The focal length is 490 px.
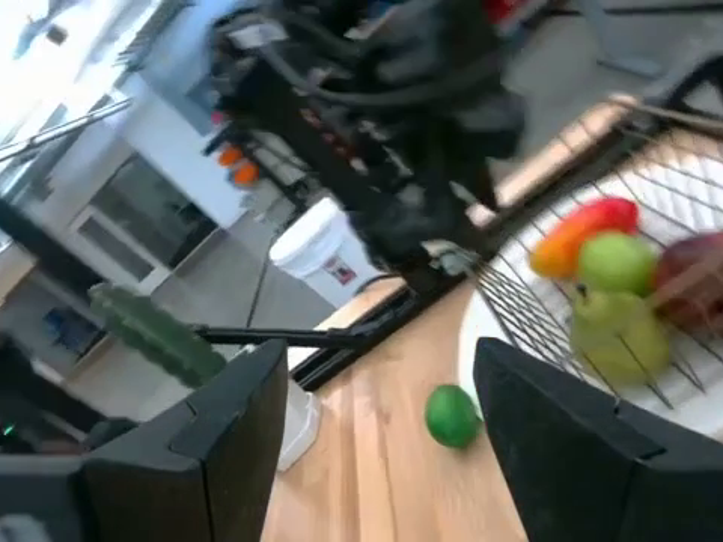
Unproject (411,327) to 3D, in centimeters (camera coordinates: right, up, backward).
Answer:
(7.3, -8.3, -72.0)

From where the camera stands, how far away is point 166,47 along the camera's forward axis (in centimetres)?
507.1

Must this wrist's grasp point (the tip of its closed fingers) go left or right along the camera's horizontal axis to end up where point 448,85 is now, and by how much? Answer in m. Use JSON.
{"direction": "right", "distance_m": 0.051}

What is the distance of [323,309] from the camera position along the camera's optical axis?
3.029 m

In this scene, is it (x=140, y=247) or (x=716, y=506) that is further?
(x=140, y=247)

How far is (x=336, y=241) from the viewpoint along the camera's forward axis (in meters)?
2.469

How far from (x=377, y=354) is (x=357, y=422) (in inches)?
4.61

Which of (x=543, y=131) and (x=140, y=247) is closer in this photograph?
(x=543, y=131)

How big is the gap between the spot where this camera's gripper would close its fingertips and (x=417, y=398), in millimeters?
513

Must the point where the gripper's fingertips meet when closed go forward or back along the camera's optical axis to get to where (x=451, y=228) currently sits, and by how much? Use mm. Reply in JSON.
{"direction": "forward", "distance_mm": 298}

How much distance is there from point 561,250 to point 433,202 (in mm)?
195

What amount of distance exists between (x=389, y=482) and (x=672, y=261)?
0.351 metres

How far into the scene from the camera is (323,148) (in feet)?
2.026

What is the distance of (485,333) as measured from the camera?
1.933ft

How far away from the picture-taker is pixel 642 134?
2.072ft

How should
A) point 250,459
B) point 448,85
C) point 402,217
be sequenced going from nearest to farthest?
point 250,459, point 448,85, point 402,217

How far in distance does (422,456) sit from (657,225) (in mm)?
348

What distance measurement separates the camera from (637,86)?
8.038ft

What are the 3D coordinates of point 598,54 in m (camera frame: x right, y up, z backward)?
(1.416, 1.295, -2.989)

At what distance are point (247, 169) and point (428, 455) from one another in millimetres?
2371

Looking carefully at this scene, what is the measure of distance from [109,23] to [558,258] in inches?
211.17

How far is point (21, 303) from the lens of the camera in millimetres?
4616

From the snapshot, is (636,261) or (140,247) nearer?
(636,261)

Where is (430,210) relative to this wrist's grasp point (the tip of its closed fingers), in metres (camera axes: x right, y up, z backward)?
(0.051, 0.069, -0.294)

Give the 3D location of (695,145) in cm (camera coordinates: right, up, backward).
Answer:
(37.7, 14.3, -57.0)

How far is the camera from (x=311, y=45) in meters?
0.361

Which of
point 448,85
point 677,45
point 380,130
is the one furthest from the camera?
point 677,45
